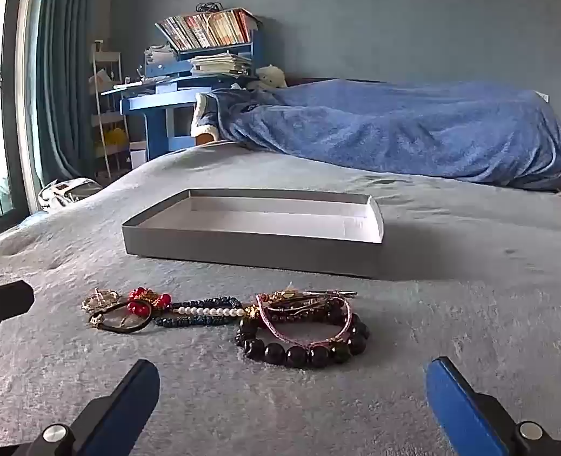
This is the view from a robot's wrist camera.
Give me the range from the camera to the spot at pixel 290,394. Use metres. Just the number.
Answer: 0.178
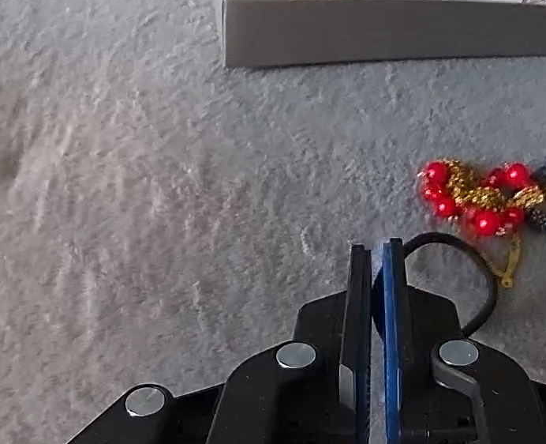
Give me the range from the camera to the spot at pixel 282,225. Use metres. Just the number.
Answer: 0.167
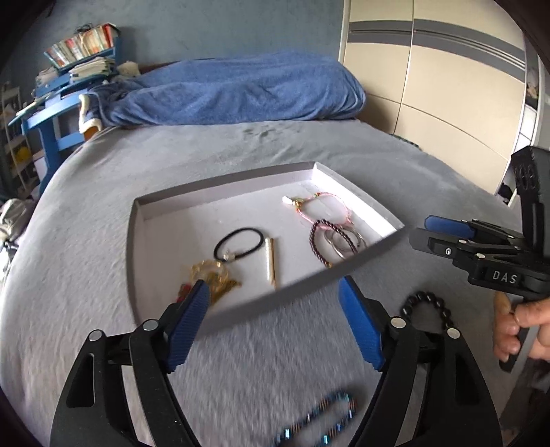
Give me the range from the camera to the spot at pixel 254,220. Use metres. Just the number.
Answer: 0.267
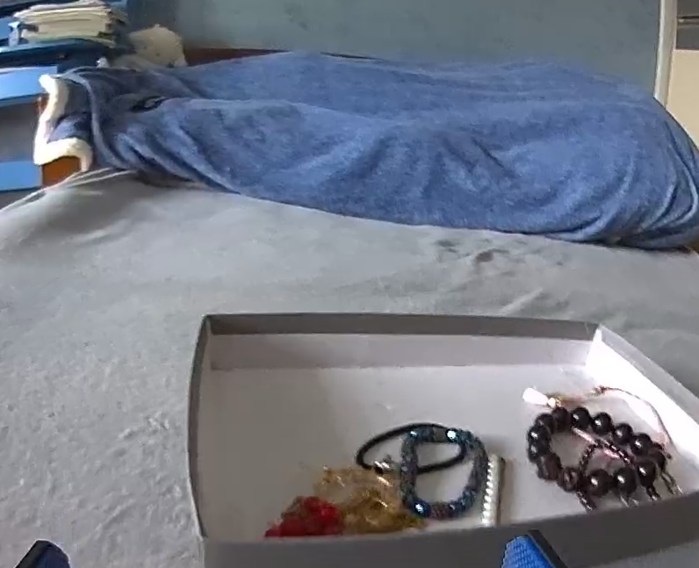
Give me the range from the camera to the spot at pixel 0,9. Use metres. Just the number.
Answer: 1.297
